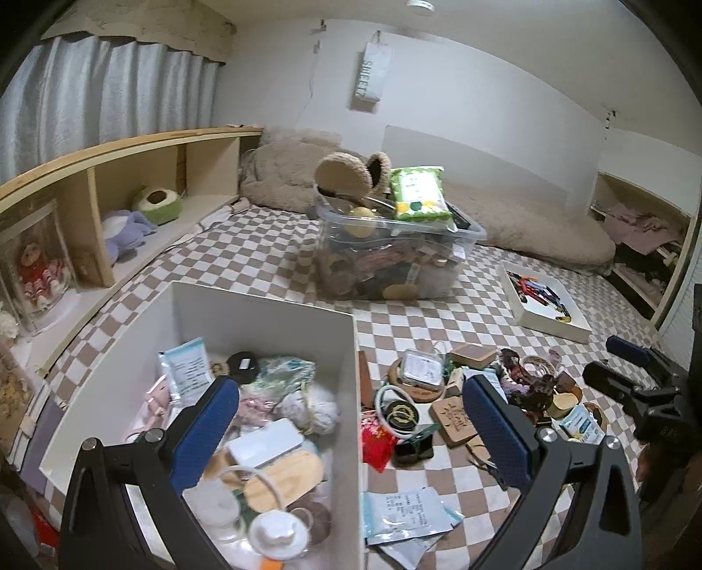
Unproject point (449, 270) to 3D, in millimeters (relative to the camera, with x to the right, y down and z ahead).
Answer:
(242, -73, 611)

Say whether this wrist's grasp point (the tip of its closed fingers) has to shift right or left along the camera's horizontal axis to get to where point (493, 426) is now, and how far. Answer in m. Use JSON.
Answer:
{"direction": "right", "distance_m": 0.052}

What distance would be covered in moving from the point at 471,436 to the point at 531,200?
1381 mm

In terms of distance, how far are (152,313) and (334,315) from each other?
24.0 cm

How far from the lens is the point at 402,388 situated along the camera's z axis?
15.49 inches

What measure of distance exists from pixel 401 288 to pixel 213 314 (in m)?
0.413

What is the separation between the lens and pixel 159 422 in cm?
22.8

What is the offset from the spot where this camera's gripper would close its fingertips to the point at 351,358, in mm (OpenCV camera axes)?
(3, 31, 175)

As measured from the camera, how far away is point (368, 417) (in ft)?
1.046

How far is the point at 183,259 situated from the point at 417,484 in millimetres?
660

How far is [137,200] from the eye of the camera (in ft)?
1.920

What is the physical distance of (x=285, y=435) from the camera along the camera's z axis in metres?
0.271

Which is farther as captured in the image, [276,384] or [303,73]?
[303,73]

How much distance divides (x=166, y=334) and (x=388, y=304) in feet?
1.479

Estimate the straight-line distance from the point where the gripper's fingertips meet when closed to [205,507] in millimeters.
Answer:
172

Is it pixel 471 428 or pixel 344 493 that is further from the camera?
pixel 471 428

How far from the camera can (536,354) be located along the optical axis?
50.7cm

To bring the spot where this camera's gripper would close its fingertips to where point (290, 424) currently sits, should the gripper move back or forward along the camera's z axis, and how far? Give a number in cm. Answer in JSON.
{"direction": "forward", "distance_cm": 15.6}

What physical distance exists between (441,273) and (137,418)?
64.5 centimetres

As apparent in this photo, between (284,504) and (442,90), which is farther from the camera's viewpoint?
(442,90)

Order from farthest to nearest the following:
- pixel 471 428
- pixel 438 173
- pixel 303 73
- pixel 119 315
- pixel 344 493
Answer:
1. pixel 303 73
2. pixel 438 173
3. pixel 119 315
4. pixel 471 428
5. pixel 344 493

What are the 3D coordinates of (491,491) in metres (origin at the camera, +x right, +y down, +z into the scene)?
(0.188, 0.250, 0.252)

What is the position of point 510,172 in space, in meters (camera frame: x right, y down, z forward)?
(0.867, -0.685, 1.131)

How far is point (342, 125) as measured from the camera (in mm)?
1083

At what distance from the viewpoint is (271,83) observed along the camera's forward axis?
3.114 ft

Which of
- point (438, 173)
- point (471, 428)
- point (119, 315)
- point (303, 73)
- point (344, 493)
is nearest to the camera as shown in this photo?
point (344, 493)

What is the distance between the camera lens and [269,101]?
39.42 inches
